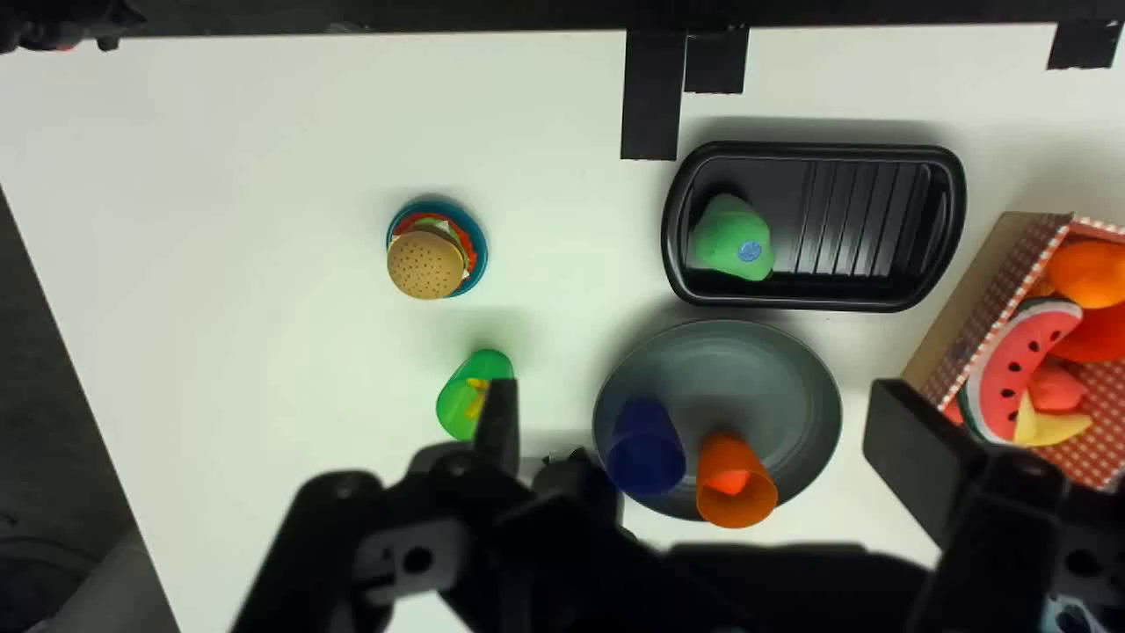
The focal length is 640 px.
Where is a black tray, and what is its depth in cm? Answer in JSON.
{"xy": [861, 203], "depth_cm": 58.0}
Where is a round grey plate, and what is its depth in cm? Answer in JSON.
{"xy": [736, 376], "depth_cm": 67.3}
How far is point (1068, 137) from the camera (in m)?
0.548
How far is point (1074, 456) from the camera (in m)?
0.615
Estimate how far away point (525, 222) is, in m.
0.618
